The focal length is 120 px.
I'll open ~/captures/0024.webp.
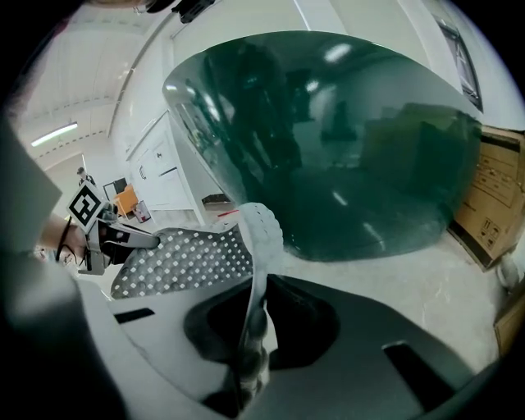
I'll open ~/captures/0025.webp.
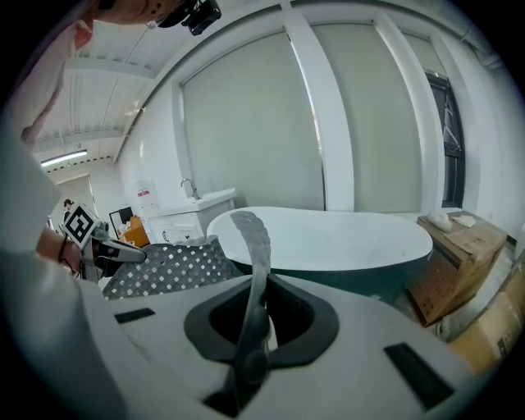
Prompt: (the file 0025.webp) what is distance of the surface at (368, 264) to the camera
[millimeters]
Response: 345 millimeters

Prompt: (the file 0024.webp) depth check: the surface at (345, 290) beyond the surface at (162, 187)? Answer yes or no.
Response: no

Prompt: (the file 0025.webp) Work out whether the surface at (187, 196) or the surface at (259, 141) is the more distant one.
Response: the surface at (187, 196)

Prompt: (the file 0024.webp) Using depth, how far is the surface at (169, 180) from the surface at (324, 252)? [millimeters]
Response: 957 millimeters

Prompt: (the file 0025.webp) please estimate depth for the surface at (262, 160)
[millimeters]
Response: 1163 millimeters

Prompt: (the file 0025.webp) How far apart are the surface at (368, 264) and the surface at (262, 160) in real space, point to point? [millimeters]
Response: 1144 millimeters

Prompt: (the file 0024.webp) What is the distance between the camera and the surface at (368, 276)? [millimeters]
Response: 306 millimeters

